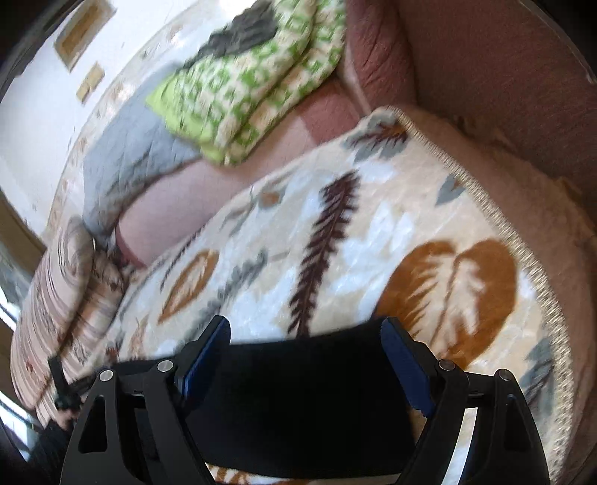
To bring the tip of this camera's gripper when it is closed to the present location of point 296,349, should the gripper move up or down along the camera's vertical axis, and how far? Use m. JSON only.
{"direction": "down", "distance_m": 0.039}

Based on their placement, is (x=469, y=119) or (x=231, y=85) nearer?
(x=469, y=119)

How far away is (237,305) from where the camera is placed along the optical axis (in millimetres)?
230

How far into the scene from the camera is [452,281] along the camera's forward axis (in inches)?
5.80

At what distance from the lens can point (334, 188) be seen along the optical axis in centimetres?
29.1

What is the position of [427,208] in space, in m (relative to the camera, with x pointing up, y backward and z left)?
(0.047, -0.198, -0.120)

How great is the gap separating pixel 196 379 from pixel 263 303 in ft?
0.491

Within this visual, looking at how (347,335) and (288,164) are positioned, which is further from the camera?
(288,164)

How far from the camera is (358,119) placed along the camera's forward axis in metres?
0.411

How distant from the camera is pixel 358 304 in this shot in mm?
181

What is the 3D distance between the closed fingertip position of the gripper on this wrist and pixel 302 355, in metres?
0.060

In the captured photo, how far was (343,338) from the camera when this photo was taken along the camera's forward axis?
0.168 m

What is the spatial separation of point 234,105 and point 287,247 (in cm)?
25.5

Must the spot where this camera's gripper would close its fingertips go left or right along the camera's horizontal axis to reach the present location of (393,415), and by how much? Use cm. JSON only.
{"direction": "right", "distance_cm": 5.5}

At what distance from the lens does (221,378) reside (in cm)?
18.2

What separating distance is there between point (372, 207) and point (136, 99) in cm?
71.0

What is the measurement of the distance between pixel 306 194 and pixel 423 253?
0.189m

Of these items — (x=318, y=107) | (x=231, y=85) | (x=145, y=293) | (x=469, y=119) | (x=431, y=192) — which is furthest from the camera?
(x=145, y=293)

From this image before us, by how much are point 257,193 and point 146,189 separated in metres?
0.340

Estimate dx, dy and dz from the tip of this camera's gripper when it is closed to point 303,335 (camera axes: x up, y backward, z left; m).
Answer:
(-0.030, -0.057, 0.002)

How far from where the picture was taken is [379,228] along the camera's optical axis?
0.216m

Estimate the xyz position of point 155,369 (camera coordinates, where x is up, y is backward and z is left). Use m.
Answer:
(-0.042, -0.064, 0.055)

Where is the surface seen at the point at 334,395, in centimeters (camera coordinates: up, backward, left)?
(-9.6, -13.8, -2.1)

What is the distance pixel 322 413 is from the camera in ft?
0.431

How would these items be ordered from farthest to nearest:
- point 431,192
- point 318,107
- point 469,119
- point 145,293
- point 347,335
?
point 145,293, point 318,107, point 469,119, point 431,192, point 347,335

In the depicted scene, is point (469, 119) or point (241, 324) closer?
point (241, 324)

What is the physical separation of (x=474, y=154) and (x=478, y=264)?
0.526 ft
